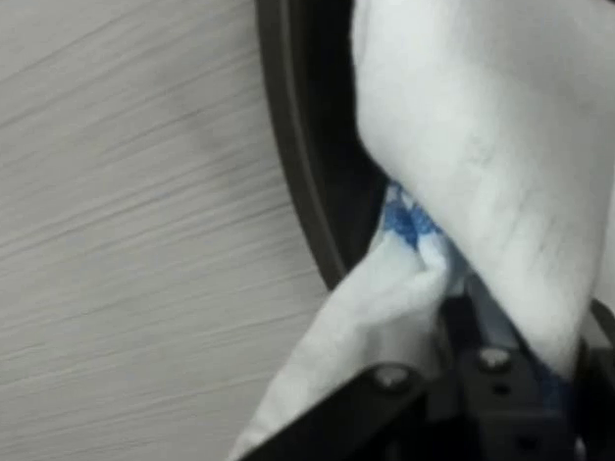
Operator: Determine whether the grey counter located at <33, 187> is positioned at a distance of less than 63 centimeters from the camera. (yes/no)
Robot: Yes.
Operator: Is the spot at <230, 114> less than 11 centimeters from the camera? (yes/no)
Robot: No.
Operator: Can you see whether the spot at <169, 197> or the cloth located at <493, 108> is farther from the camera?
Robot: spot at <169, 197>
